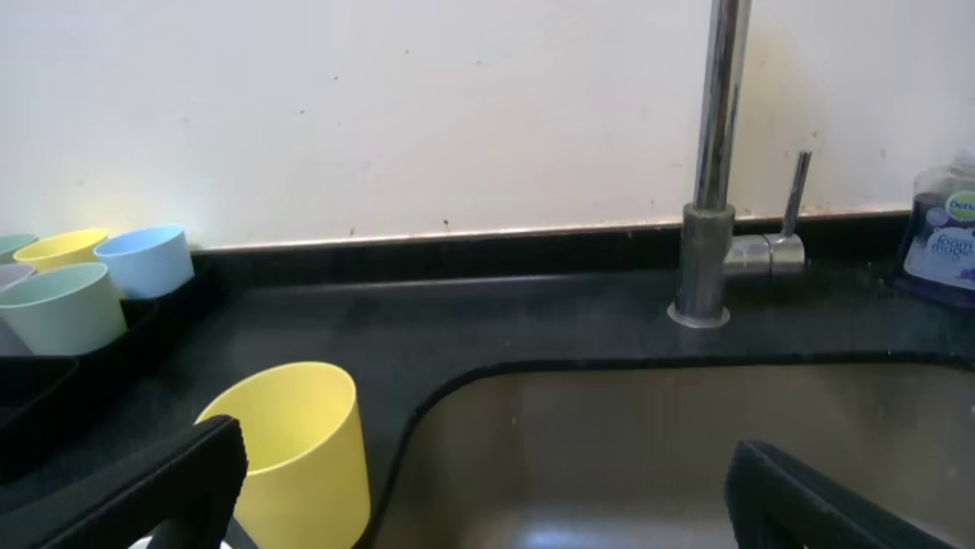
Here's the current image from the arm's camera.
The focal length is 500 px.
Operator: Left of the end effector or right of it, where's the faucet?
Robot: In this image, the faucet sits on the gripper's right.
Operator: Left of the end effector or right of it, where's the yellow cup at pixel 302,502?
Robot: In this image, the yellow cup at pixel 302,502 sits on the gripper's left.
Operator: What vertical correction in the tool frame aligns the tool tip with the yellow cup at pixel 302,502, in centimetres?
Robot: The vertical component of the yellow cup at pixel 302,502's offset from the gripper axis, in the wrist image, is 11.3 cm down.
Operator: Teleop check — nudging the hand 10 cm forward, would it still be short of the yellow cup at pixel 302,502? Yes or no?
Robot: No.
